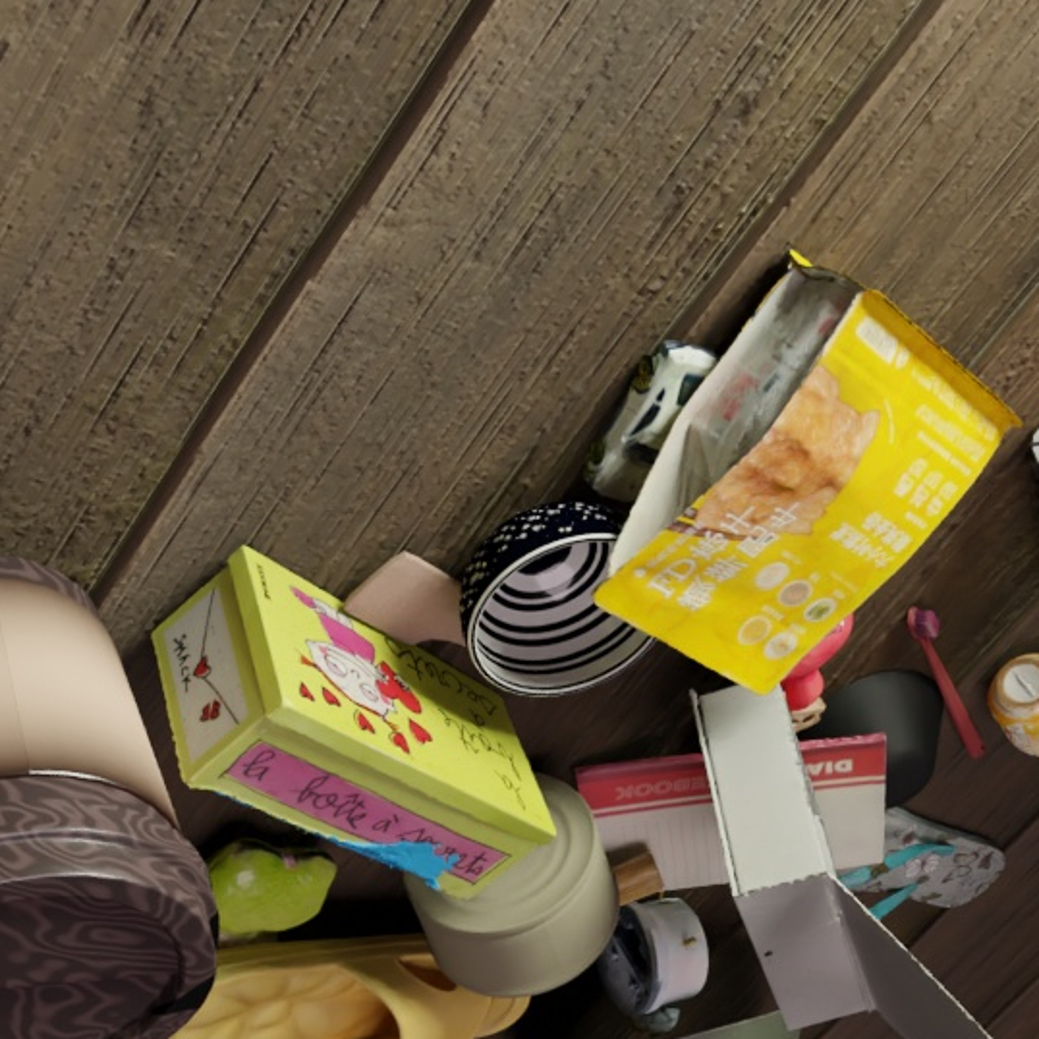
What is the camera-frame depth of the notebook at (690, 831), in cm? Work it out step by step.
Edges: (578, 792), (887, 757)
Real span across the view ≈ 21.6 cm
Span in pixels = sqrt((887 - 578)^2 + (792 - 757)^2) = 311 px
Focal length ≈ 1770 px
Distance = focal length * real span / span in pixels = 1770 * 21.6 / 311 = 122.9 cm
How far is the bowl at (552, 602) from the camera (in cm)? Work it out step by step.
Edges: (557, 501), (556, 696)
Real span across the view ≈ 11.1 cm
Span in pixels = sqrt((557 - 556)^2 + (696 - 501)^2) = 195 px
Distance = focal length * real span / span in pixels = 1770 * 11.1 / 195 = 100.8 cm
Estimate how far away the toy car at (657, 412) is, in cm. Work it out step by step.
Edges: (690, 344), (600, 496)
Real span across the view ≈ 9.8 cm
Span in pixels = sqrt((690 - 600)^2 + (496 - 344)^2) = 177 px
Distance = focal length * real span / span in pixels = 1770 * 9.8 / 177 = 98.0 cm
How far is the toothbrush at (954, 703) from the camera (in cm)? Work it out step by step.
Edges: (913, 606), (984, 753)
Real span across the view ≈ 11.7 cm
Span in pixels = sqrt((984 - 913)^2 + (753 - 606)^2) = 163 px
Distance = focal length * real span / span in pixels = 1770 * 11.7 / 163 = 127.0 cm
